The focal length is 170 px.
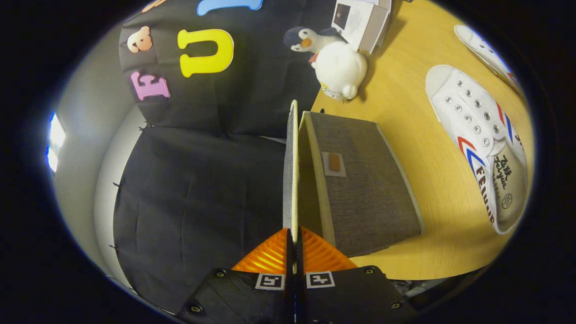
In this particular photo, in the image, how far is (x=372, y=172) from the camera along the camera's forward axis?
0.757 ft

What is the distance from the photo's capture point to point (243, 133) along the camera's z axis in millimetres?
1153

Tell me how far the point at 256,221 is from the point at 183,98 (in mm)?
971

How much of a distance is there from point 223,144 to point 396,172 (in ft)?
3.38

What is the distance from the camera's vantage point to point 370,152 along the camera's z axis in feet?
0.84

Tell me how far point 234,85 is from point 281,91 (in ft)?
0.85

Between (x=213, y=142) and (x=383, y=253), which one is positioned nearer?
(x=383, y=253)

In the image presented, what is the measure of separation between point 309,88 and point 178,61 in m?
0.76

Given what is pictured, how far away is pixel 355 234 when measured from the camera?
0.17 meters

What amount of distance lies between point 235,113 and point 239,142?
0.22 meters

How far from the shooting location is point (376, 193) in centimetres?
20.8

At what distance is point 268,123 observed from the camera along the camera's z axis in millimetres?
1058

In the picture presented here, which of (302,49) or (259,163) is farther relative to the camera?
(259,163)

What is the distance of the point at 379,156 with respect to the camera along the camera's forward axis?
0.26 meters

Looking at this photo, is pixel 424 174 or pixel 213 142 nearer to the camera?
pixel 424 174

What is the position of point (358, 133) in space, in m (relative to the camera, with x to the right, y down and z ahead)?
(0.129, -0.061, 0.281)

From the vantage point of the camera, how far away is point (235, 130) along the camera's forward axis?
1.12 meters

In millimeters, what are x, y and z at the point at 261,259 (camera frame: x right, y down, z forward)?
(-17, 71, 89)

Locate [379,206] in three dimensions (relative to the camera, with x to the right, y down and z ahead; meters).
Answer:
(0.125, 0.069, 0.196)

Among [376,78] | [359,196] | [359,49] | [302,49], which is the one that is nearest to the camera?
[359,196]

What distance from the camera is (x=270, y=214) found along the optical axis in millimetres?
878

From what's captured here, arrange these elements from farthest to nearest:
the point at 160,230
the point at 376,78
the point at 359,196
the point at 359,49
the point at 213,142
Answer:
1. the point at 213,142
2. the point at 160,230
3. the point at 376,78
4. the point at 359,49
5. the point at 359,196

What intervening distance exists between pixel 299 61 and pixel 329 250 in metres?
0.81
